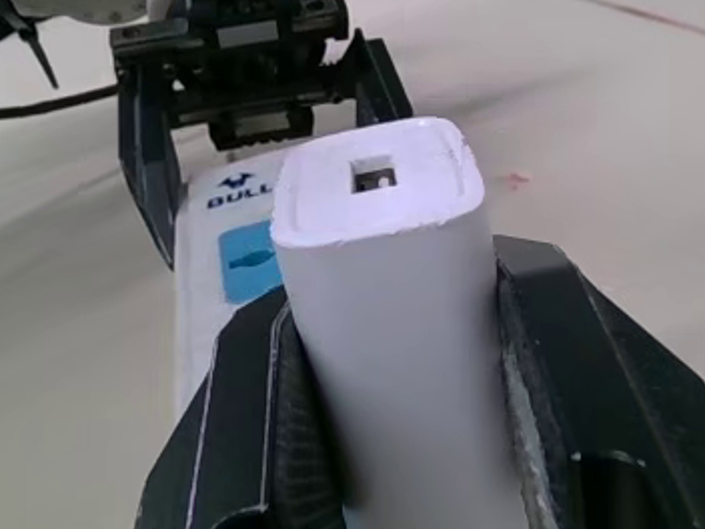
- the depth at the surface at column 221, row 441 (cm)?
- 6.8 centimeters
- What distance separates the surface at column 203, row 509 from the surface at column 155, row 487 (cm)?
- 0.5 centimeters
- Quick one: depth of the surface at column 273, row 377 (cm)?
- 7.4 centimeters
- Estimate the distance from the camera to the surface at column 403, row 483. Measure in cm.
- 8.6 centimeters
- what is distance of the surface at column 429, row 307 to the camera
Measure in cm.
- 7.9 centimeters
